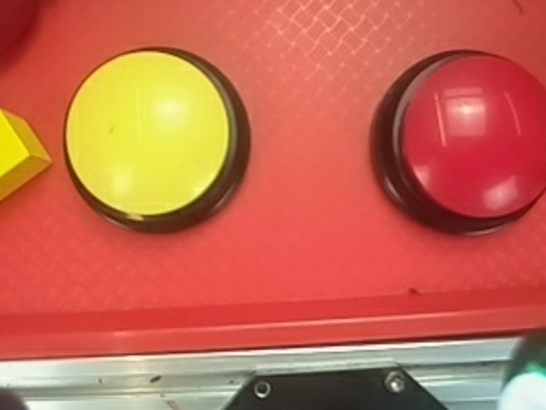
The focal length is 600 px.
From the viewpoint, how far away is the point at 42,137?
0.292 m

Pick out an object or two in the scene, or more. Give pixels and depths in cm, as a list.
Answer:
- red button (472, 141): 25.7 cm
- yellow button (153, 133): 26.2 cm
- orange-red tray (295, 294): 28.7 cm

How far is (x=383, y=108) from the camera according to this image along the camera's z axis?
28.0 centimetres

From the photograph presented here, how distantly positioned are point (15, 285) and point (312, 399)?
5.95 inches

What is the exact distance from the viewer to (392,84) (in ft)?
0.963

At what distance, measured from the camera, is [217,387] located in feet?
0.932

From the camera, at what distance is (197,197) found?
0.265 metres

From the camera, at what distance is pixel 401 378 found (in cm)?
27.4

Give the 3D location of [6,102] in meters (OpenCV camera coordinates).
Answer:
(-0.131, -0.050, 0.292)

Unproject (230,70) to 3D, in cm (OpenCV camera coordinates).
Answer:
(-2.1, -6.6, 29.4)

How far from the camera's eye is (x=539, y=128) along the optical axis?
0.259 meters

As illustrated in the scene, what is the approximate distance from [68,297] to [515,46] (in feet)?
0.827

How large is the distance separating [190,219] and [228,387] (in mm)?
82

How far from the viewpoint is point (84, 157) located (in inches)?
10.41

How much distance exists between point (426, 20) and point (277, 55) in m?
0.076
